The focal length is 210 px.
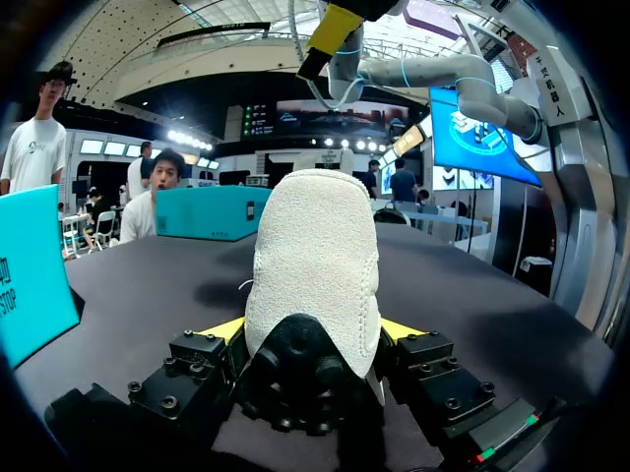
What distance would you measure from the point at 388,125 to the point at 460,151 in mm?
4790

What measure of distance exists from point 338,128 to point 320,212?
5956mm

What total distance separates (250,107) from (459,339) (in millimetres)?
6620

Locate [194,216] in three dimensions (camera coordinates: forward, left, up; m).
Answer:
(0.494, 0.319, 0.065)

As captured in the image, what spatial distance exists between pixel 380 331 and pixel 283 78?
260.88 inches

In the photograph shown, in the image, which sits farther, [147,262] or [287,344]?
[147,262]

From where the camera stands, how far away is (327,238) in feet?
0.247

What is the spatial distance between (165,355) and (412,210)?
242.6cm

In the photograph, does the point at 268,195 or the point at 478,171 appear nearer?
the point at 268,195

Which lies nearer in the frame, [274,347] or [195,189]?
[274,347]

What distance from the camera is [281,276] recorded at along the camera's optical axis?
0.076 m

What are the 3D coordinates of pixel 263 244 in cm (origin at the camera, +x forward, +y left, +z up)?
(8.3, 2.0, -0.1)

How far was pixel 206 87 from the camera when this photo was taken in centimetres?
433.5

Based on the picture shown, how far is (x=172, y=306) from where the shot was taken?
0.598ft

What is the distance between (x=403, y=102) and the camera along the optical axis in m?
4.679

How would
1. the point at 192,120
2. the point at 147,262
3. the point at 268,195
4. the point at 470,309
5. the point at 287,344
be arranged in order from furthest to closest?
the point at 192,120
the point at 268,195
the point at 147,262
the point at 470,309
the point at 287,344

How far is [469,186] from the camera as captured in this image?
286.6 centimetres

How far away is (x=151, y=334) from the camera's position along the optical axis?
0.422 feet

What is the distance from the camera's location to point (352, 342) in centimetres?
6.7

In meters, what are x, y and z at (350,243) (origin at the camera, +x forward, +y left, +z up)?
(0.077, -0.014, -0.001)

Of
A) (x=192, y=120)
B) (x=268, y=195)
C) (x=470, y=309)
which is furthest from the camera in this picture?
(x=192, y=120)

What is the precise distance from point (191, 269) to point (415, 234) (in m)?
0.747

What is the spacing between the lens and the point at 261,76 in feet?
14.907
